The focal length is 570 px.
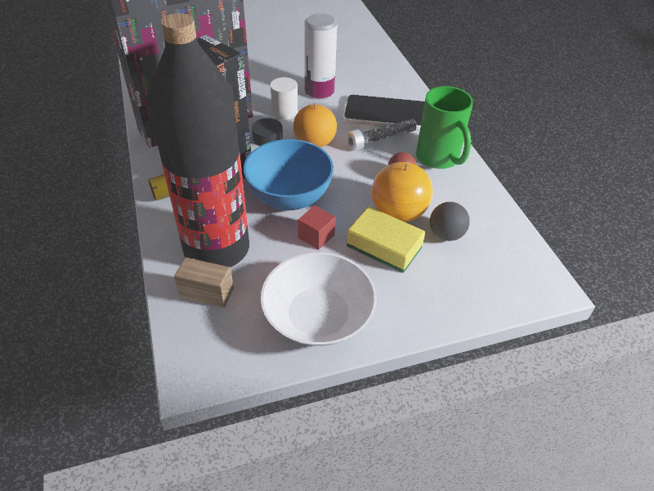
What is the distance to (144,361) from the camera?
1.342m

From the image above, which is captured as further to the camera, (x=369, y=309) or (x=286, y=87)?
(x=286, y=87)

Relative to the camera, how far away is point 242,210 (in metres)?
0.703

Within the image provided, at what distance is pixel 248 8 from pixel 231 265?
2.412 ft

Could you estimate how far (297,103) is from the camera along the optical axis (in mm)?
1000

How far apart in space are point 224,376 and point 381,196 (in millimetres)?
308

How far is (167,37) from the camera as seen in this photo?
0.538m

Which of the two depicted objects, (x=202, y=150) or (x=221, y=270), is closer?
(x=202, y=150)

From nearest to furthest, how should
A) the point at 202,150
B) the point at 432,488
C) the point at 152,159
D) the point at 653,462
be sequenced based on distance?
the point at 432,488
the point at 653,462
the point at 202,150
the point at 152,159

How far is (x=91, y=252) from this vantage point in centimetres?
156.8

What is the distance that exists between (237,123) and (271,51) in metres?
0.392

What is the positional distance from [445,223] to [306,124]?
272 mm

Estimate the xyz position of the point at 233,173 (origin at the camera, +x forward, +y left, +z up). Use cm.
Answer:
(64.9, 10.6, 8.1)

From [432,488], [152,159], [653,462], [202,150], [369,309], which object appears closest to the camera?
[432,488]

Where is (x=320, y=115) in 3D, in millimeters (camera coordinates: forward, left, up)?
(872, 9, 197)

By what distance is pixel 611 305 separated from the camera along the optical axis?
148.7 cm

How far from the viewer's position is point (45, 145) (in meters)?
1.881

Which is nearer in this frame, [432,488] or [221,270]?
[432,488]

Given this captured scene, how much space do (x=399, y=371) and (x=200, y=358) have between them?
0.775 m

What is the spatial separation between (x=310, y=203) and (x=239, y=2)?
12.18 inches

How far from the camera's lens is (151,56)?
80.8 centimetres

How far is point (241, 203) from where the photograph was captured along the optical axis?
27.33 inches

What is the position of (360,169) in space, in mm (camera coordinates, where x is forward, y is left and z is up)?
(882, -51, 116)
